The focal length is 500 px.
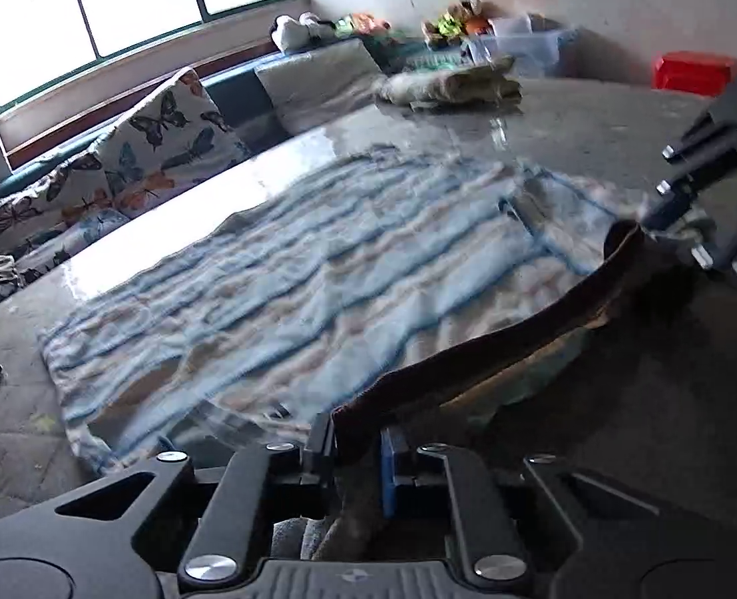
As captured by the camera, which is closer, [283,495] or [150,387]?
[283,495]

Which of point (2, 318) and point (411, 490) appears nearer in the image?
point (411, 490)

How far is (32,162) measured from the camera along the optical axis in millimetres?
1700

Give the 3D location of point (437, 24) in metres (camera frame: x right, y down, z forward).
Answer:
(0.345, -1.363, 2.175)

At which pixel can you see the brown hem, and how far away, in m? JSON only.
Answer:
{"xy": [486, 350], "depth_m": 0.169}

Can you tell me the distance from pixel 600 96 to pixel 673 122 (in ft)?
0.499

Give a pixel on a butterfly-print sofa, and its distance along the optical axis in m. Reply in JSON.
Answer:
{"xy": [132, 150], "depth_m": 1.733}

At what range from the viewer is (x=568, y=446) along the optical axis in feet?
0.618

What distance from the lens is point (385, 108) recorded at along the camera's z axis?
2.485ft

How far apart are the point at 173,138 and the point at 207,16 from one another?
134.3 centimetres

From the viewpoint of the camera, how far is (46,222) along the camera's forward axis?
1548 mm

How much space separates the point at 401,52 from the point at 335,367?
8.074ft

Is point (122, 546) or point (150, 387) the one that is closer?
point (122, 546)

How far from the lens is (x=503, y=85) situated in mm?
672

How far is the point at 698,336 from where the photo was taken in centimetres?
21.7

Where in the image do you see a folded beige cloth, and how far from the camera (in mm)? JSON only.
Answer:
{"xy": [453, 87], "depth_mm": 652}

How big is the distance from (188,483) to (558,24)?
2.242 metres

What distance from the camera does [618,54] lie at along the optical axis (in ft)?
5.406

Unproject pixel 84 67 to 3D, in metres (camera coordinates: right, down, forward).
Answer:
(-1.595, -1.320, 2.246)

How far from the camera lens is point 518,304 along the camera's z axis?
10.56 inches
